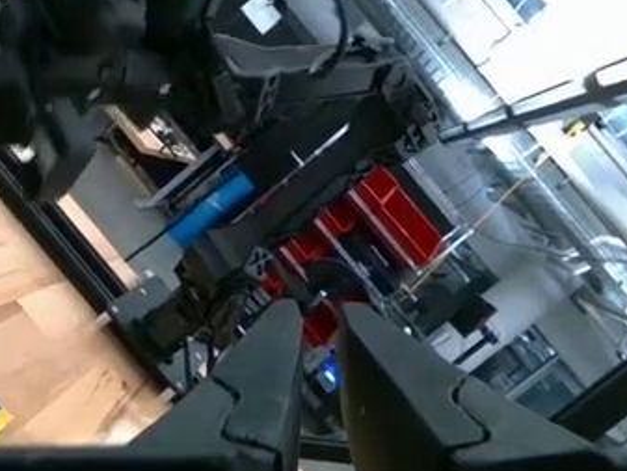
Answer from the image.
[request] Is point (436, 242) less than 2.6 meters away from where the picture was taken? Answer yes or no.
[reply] No.
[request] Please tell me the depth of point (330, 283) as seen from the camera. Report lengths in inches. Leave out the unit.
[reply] 164.8
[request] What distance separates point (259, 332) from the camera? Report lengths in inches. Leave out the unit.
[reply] 3.6
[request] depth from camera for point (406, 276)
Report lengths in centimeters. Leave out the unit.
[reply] 421.0
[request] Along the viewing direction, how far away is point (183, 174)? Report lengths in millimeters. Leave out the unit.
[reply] 4028
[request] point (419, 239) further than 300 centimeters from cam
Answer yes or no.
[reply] Yes.
